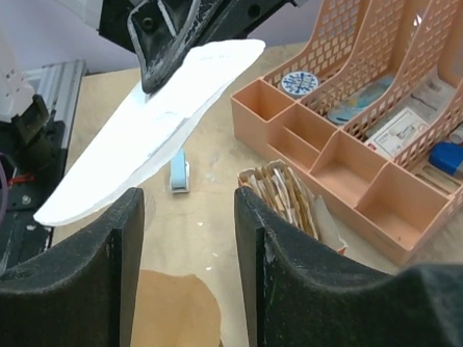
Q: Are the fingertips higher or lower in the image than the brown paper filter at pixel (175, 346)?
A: In the image, the fingertips appear higher than the brown paper filter at pixel (175, 346).
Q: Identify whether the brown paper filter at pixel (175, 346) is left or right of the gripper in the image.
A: Easy: left.
